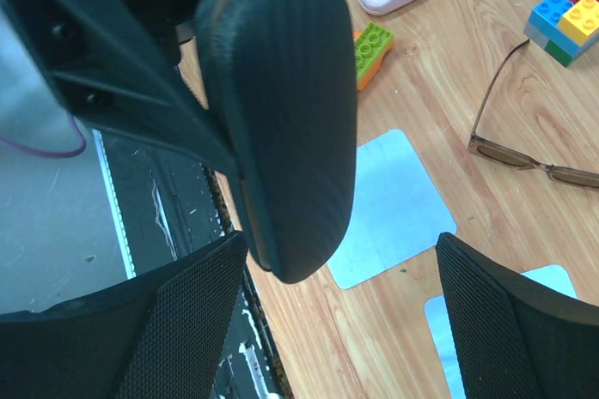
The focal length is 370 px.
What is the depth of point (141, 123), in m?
0.154
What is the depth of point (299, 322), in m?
0.388
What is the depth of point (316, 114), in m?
0.146
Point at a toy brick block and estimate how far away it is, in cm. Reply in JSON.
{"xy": [587, 17], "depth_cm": 34.8}
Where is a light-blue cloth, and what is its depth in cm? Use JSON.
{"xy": [400, 214], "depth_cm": 39.5}
